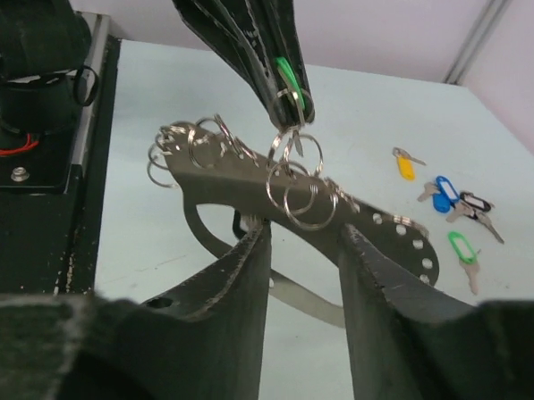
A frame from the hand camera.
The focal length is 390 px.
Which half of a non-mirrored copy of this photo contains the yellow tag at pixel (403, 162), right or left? Right.
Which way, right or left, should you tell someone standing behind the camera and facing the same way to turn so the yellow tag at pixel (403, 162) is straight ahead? Right.
